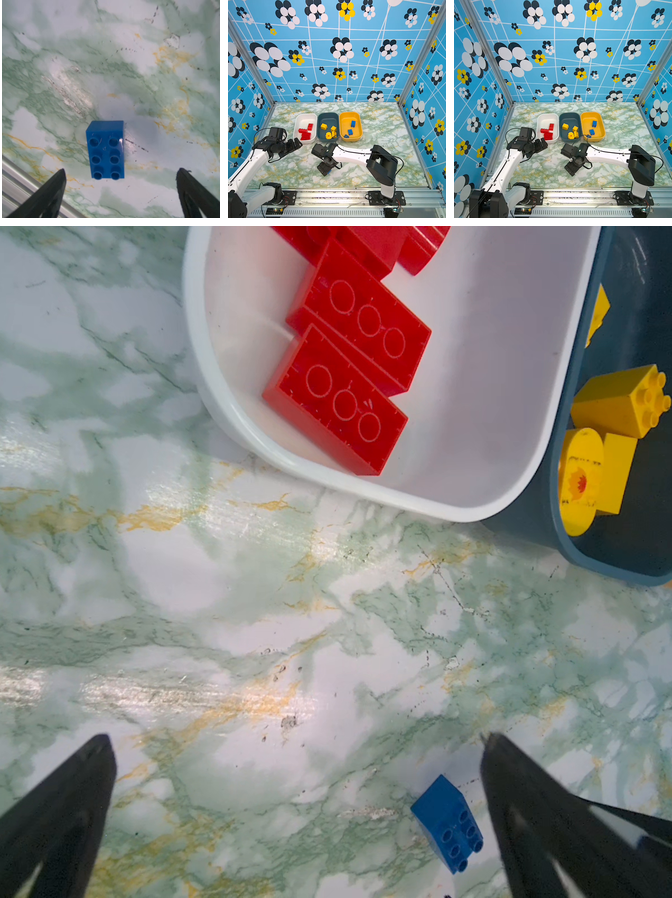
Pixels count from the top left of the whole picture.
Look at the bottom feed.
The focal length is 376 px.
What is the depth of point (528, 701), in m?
0.300
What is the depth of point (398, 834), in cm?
25.9
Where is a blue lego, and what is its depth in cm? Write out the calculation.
Pixel: (448, 831)
Edges: (430, 836), (470, 811)
Apparent size = sqrt((470 - 430)**2 + (836 - 811)**2) = 47 px
True size ~ 3.2 cm
Depth = focal length * true size / apparent size = 376 * 3.2 / 47 = 25.6 cm
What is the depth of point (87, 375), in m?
0.152
